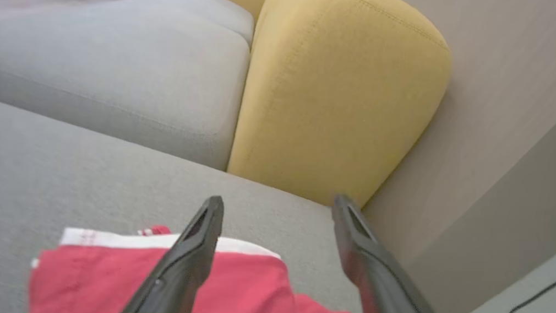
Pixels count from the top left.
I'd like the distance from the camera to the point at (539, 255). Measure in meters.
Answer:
0.400 meters
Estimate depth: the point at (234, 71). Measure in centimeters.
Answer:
91.6 centimeters
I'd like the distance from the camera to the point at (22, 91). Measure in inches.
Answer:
18.0 inches
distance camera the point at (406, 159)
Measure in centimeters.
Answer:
54.9 centimeters
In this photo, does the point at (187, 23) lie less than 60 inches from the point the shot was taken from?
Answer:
yes
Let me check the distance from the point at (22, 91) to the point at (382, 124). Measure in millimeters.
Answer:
622 millimeters
